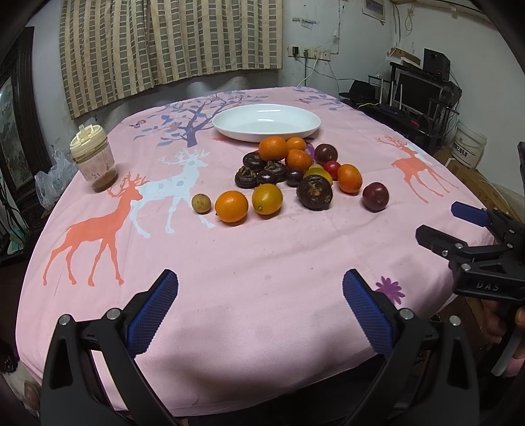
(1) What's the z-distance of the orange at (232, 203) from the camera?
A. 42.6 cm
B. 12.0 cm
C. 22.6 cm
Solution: C
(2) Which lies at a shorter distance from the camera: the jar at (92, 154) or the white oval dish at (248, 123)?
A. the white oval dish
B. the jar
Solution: B
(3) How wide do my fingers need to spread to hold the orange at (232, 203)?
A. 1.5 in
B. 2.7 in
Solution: A
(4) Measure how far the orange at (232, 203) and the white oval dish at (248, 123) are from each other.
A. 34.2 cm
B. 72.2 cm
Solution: A
